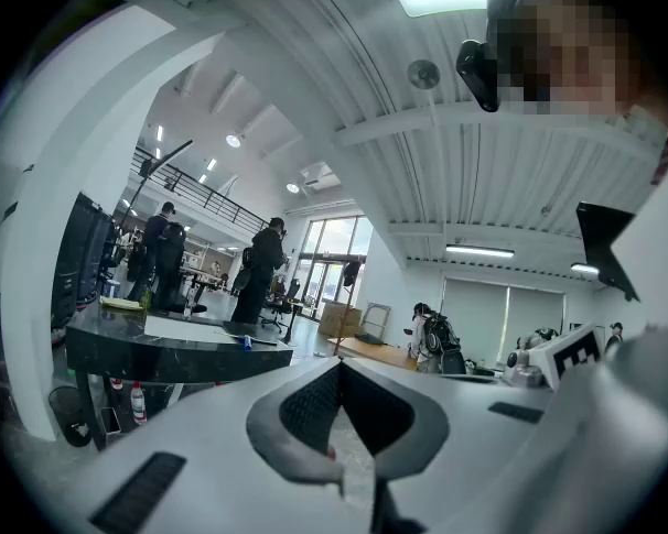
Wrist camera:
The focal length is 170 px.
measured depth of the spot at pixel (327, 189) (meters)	6.62
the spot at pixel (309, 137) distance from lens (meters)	1.45
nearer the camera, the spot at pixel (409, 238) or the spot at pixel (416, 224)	spot at pixel (416, 224)
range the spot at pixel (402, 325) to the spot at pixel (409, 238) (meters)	2.31
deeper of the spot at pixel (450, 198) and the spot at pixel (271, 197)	spot at pixel (271, 197)
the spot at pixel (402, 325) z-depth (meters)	4.07
